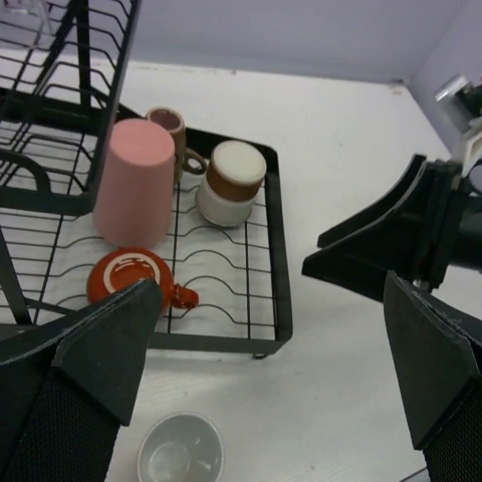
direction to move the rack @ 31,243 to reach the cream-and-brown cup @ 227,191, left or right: right
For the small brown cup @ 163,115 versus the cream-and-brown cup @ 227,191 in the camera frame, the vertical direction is up.
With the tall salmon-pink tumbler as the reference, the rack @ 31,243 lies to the left in the picture.
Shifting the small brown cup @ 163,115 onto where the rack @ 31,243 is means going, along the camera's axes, 12.6 centimeters left, 14.8 centimeters down and 4.2 centimeters back.
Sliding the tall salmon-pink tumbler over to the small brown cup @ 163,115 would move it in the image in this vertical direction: up.
